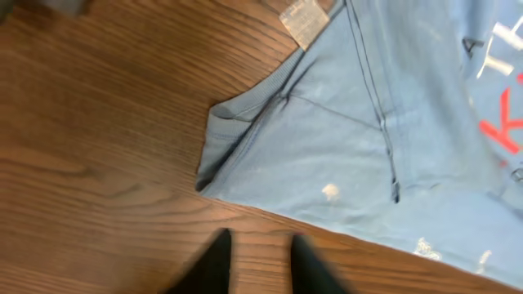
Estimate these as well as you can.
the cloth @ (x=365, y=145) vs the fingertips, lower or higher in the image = higher
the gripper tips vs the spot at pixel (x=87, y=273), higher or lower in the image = higher
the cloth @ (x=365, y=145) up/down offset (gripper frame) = 0.9 inches down
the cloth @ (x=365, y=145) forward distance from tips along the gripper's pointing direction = 5.0 inches
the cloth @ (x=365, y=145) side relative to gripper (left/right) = right
